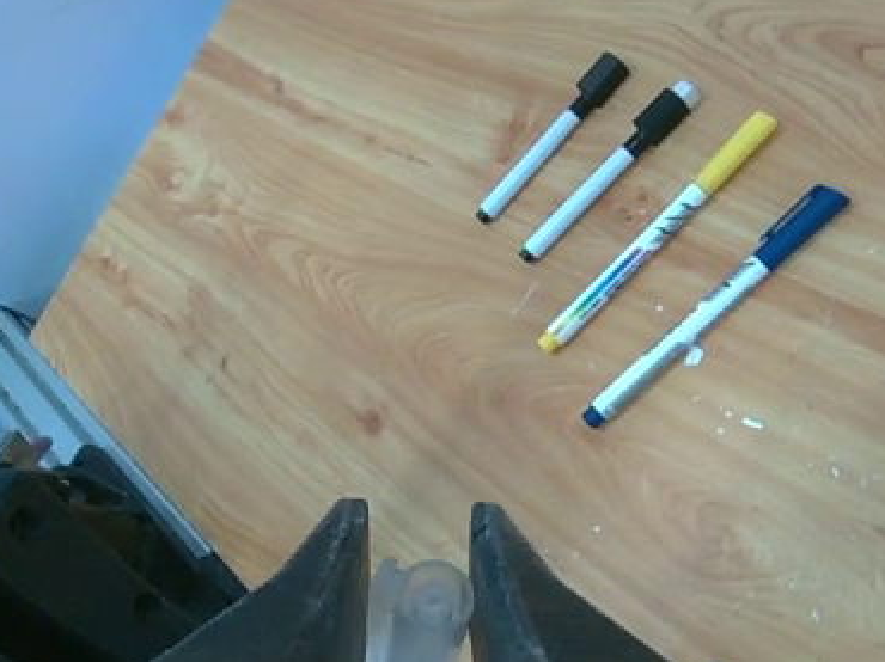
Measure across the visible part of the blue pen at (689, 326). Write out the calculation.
True span ≈ 13.9 cm
Edges: (587, 422), (836, 191)
Span in the image = √((836 - 587)² + (422 - 191)²) = 340 px
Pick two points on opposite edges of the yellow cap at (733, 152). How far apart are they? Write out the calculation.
True span ≈ 4.2 cm
Edges: (700, 186), (771, 115)
Span in the image = √((771 - 700)² + (186 - 115)²) = 100 px
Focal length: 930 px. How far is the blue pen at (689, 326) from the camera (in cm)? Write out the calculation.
Depth = focal length × true span / span in the image = 930 × 13.9 / 340 = 38.0 cm
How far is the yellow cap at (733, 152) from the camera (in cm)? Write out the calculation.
Depth = focal length × true span / span in the image = 930 × 4.2 / 100 = 39.1 cm
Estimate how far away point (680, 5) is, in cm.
45.9
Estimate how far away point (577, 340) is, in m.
0.435
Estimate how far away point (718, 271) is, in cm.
40.5
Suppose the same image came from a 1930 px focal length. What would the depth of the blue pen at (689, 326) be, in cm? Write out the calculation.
Depth = focal length × true span / span in the image = 1930 × 13.9 / 340 = 78.9 cm
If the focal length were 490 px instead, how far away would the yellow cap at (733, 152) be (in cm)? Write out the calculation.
Depth = focal length × true span / span in the image = 490 × 4.2 / 100 = 20.6 cm
